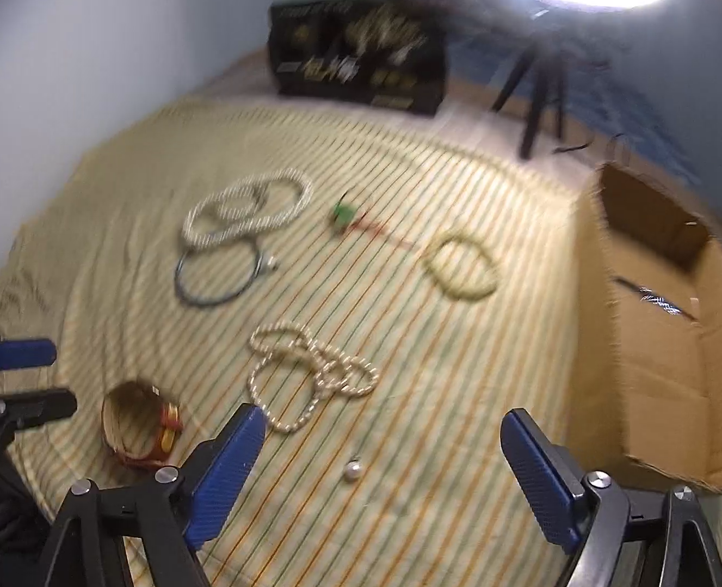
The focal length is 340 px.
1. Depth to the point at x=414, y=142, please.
328 mm
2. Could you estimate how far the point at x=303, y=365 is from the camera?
192 mm
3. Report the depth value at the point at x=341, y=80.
370 mm
